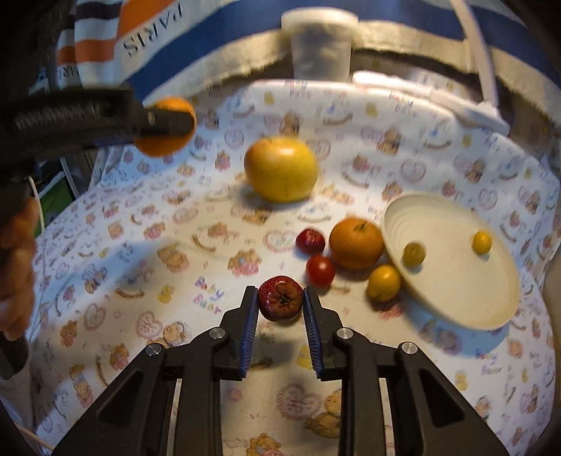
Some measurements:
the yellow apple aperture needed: 9 centimeters
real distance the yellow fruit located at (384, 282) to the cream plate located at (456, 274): 10 centimeters
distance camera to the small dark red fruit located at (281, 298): 11 centimeters
